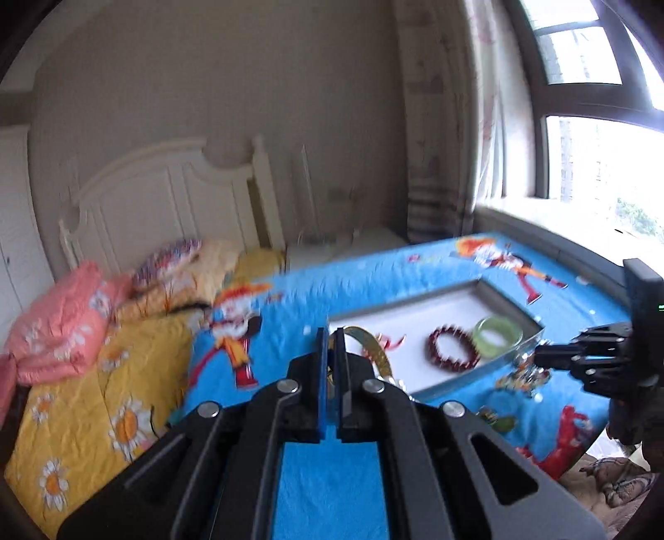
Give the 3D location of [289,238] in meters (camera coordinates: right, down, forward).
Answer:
(-0.215, -0.178, 1.298)

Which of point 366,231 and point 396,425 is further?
point 366,231

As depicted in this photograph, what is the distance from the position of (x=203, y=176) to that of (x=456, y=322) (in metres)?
1.22

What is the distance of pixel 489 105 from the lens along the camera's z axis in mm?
597

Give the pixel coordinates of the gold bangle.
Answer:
(369, 347)

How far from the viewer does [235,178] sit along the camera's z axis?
43.89 inches

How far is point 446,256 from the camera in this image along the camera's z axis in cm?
57.9

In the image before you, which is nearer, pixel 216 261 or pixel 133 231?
pixel 216 261

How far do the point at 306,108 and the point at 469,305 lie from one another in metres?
1.13

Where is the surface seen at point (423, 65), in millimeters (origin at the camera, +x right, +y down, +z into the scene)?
(392, -886, 768)

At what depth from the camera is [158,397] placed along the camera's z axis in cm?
48.2

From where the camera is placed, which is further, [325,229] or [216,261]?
[325,229]

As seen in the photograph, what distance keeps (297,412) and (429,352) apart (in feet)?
0.96

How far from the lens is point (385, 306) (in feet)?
1.31

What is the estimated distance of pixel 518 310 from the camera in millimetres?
317

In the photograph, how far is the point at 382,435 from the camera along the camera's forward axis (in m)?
0.06

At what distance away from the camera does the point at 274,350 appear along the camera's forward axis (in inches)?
14.80

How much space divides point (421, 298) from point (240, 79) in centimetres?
126.6
